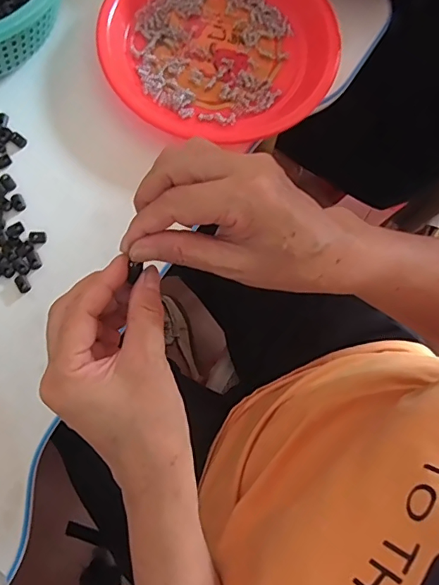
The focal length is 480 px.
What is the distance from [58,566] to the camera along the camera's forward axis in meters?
1.014

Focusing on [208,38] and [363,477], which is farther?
[208,38]

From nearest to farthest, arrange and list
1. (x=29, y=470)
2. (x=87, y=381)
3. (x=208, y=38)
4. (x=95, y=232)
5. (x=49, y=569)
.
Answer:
(x=87, y=381), (x=29, y=470), (x=95, y=232), (x=208, y=38), (x=49, y=569)

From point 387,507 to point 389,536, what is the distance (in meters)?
0.015

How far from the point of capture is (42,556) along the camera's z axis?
1.003 m

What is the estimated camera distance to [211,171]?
0.253 meters

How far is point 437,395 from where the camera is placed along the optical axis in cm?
30.7

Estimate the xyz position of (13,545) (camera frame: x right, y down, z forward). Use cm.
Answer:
(-16.4, 20.0, 36.4)

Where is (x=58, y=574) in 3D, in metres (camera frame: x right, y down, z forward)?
(-0.351, 0.608, 1.009)

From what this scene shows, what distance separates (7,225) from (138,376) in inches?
9.66

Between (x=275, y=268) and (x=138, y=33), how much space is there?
35.0 centimetres

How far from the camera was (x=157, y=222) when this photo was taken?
0.828ft

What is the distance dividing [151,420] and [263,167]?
0.464ft

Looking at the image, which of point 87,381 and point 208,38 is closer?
point 87,381

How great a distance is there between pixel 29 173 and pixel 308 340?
34.5 centimetres

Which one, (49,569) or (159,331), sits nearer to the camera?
(159,331)

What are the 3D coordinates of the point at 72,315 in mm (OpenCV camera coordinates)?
(-80, 12, 251)

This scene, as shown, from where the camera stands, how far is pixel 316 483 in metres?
0.316

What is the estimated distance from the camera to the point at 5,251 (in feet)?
1.341

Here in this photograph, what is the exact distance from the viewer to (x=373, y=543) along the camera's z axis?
251mm

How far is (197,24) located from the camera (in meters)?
0.497

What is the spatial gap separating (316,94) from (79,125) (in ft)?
0.745

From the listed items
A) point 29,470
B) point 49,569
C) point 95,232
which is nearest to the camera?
point 29,470
